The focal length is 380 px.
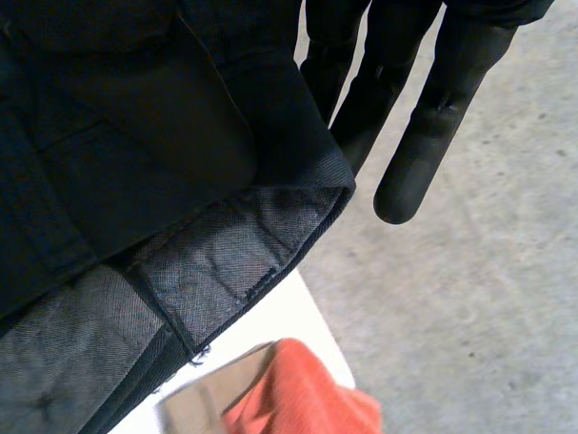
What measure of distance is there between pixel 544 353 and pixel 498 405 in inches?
4.65

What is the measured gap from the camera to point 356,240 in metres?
0.647

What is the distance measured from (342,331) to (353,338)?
0.076 ft

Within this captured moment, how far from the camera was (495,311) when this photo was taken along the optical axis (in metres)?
0.593

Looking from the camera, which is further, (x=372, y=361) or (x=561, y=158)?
(x=372, y=361)

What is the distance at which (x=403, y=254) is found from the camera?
24.59 inches

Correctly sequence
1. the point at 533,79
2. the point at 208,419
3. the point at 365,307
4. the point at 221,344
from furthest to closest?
the point at 365,307 → the point at 533,79 → the point at 221,344 → the point at 208,419

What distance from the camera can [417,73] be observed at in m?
0.561

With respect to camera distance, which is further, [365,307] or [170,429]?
[365,307]

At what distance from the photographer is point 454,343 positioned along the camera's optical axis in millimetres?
625

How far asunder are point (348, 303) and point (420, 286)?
0.424ft

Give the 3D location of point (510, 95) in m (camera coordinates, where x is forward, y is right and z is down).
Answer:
(0.528, 0.313, -0.171)

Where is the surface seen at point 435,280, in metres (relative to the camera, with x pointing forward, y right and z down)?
(0.615, 0.238, 0.104)

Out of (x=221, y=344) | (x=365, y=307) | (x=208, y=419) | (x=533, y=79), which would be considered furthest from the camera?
(x=365, y=307)

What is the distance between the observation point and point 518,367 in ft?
1.964

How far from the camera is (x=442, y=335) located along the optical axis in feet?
2.066

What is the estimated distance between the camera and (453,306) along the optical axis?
24.16 inches

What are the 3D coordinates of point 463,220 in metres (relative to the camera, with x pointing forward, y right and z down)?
(0.583, 0.269, 0.006)

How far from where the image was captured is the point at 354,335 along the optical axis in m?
0.683

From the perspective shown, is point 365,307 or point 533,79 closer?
point 533,79

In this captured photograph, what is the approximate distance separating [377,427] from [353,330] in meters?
0.261

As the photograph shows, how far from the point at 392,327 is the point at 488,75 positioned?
424 mm

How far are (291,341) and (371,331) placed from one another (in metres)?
0.304
